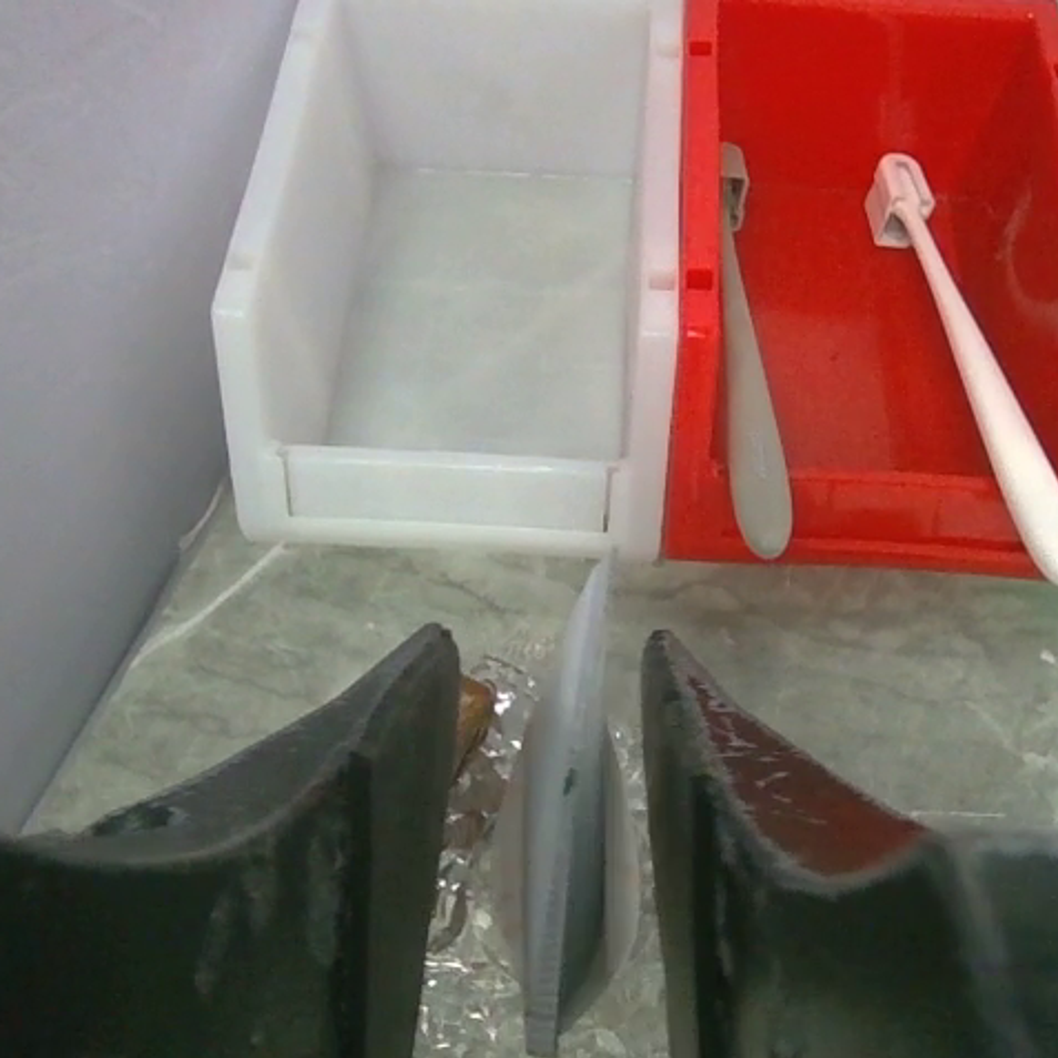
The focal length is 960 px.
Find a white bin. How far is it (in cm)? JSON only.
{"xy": [442, 309], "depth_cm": 34.0}
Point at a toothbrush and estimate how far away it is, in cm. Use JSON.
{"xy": [899, 200], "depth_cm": 33.4}
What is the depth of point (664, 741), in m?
0.11
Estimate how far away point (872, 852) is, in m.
0.07
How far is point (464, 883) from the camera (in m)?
0.26
